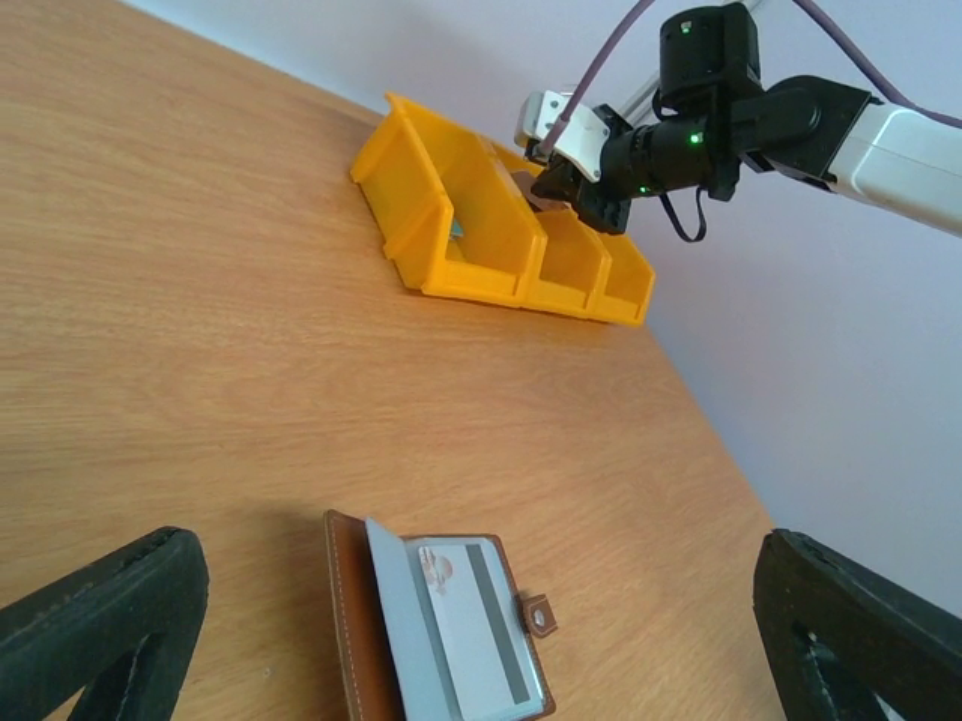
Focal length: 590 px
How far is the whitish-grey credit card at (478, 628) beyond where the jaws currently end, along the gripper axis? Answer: 14.6 centimetres
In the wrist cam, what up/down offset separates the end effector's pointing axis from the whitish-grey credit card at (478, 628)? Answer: Down: 19.4 centimetres
